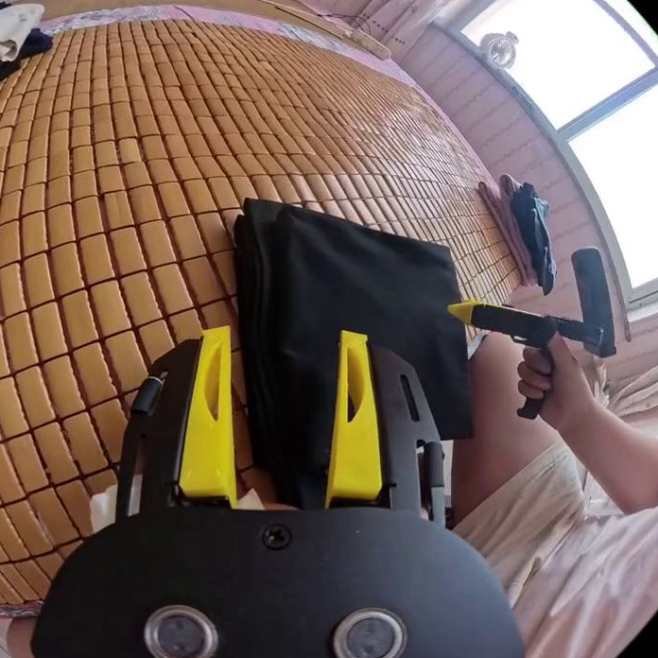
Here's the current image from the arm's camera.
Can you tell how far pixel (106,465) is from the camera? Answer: about 10.5 cm
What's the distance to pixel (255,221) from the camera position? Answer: about 18.6 cm
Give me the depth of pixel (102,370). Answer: about 11.8 cm
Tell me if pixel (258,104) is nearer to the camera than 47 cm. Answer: yep
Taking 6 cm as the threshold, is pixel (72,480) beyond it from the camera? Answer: yep
